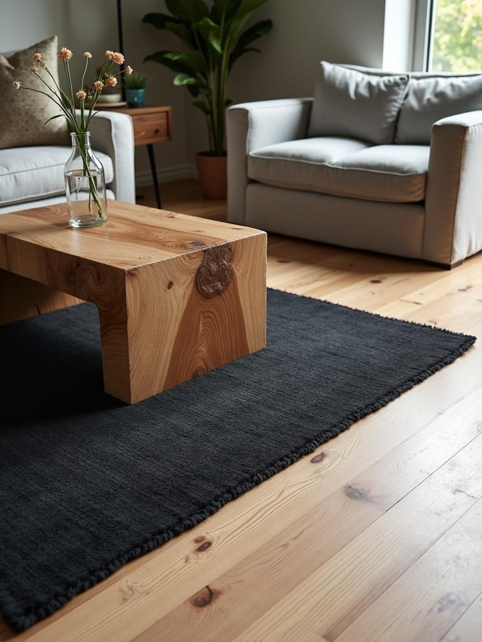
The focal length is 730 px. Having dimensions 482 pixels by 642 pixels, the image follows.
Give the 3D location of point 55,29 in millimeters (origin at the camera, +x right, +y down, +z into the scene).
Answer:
(-1111, -1746, 4363)

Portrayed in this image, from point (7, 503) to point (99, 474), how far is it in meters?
0.21

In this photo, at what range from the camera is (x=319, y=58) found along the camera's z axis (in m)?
4.45

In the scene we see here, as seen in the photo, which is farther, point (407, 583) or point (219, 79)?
point (219, 79)

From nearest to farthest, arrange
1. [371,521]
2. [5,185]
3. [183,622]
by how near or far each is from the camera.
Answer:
[183,622] → [371,521] → [5,185]

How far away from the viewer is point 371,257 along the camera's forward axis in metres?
3.41

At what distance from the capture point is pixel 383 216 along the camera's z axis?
3.27m

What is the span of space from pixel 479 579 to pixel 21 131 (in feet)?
9.21

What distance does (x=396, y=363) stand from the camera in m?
2.26

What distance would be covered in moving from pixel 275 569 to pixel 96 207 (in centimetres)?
140

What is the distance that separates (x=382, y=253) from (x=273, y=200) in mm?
625

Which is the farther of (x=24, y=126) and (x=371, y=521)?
(x=24, y=126)

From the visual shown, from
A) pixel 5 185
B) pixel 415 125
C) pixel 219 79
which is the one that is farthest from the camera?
pixel 219 79

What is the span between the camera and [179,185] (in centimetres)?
515

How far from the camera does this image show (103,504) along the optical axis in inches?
61.0

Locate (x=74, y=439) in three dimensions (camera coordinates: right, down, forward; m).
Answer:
(-0.41, 0.30, 1.82)

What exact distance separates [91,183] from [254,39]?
2726 mm

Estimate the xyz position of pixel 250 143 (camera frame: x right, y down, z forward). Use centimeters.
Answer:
(5, -89, 366)

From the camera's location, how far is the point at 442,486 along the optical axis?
1.63 metres

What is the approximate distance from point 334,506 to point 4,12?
12.0ft

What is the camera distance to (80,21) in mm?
4477

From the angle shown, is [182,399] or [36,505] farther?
[182,399]

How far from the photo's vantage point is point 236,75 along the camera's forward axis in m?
4.99
